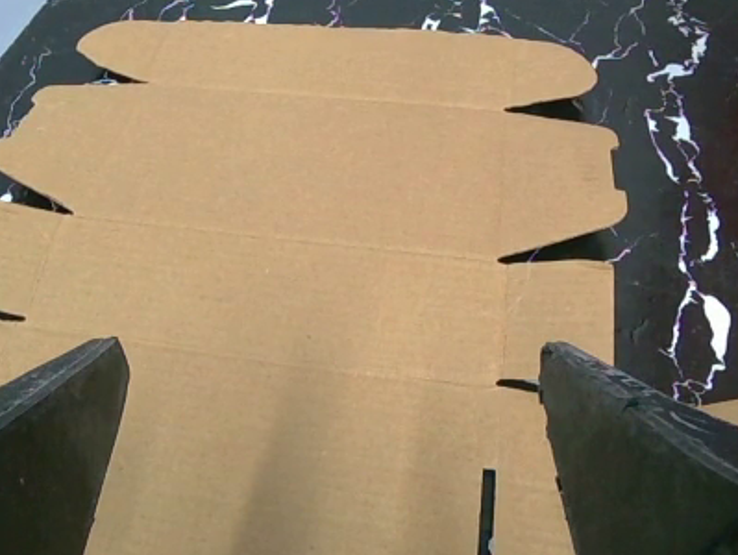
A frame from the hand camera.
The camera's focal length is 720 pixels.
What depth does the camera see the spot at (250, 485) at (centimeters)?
roughly 23.1 cm
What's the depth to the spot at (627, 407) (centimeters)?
roughly 10.8 cm
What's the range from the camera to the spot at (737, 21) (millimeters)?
roughly 363 mm
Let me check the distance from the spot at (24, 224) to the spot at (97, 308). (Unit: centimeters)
roughly 5.0 cm
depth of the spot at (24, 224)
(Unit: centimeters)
roughly 28.2 cm
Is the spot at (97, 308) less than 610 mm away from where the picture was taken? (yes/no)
yes
